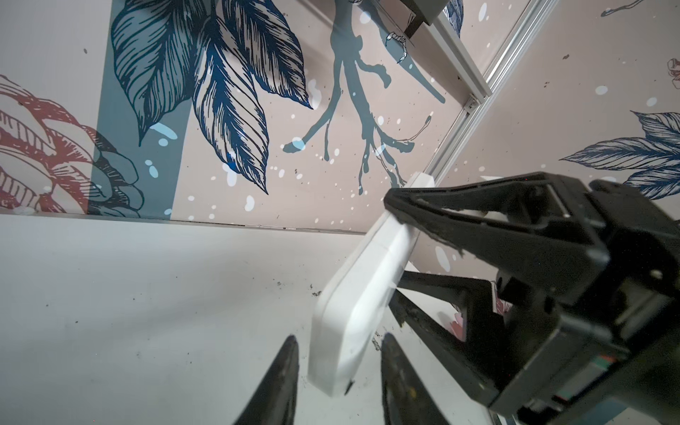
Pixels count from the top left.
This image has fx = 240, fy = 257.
How far away from the fingertips is the remote control near 353,294? Tell me briefly.
About 1 inch from the remote control near 353,294.

